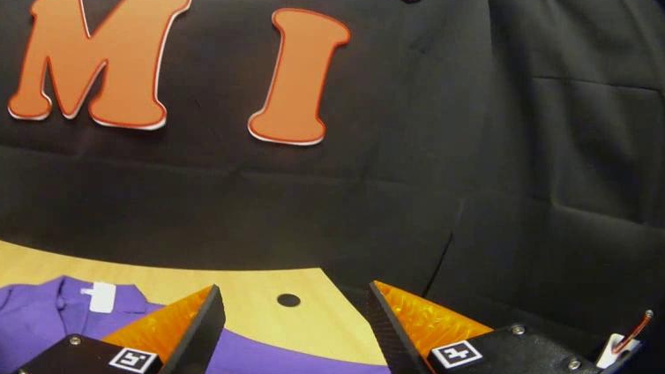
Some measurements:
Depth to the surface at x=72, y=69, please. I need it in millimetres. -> 284
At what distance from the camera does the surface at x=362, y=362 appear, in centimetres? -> 39.7
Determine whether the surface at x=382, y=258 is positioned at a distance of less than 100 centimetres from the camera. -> yes
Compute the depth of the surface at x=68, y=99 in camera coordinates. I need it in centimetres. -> 30.3
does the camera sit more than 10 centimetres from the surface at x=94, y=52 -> yes
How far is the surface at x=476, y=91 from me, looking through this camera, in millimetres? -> 675
